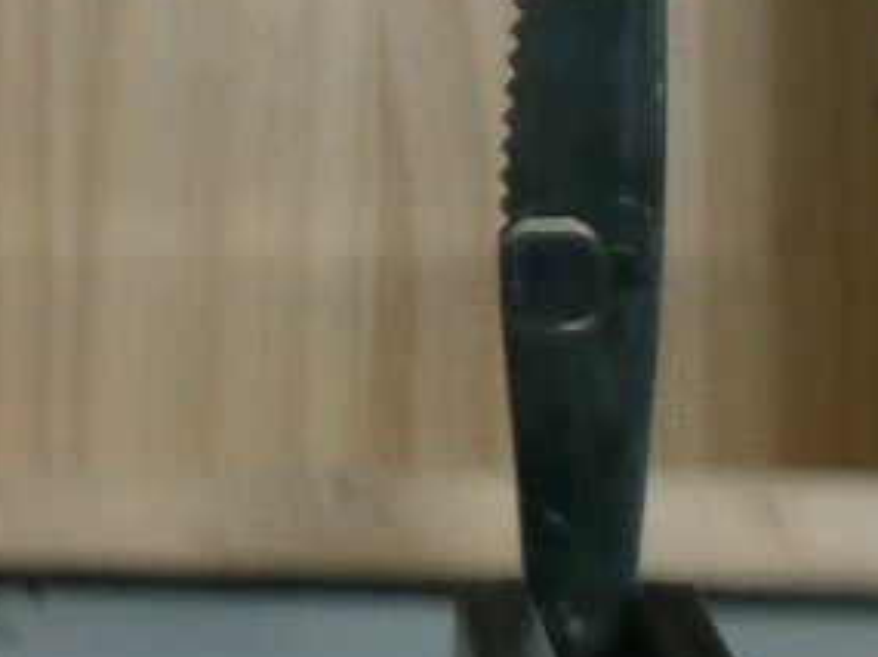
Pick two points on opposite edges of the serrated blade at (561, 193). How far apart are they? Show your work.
Physical size ≈ 1.4 cm
Endpoints: (505, 192), (662, 196)
Size in pixels = √((662 - 505)² + (196 - 192)²) = 157 px
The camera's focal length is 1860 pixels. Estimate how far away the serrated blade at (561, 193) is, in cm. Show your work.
Distance from the camera = focal length × physical size / size in pixels = 1860 × 1.4 / 157 = 16.6 cm
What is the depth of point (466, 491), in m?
0.294
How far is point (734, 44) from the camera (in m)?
0.390
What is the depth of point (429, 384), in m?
0.390
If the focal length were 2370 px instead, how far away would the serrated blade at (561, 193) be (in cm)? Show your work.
Distance from the camera = focal length × physical size / size in pixels = 2370 × 1.4 / 157 = 21.1 cm
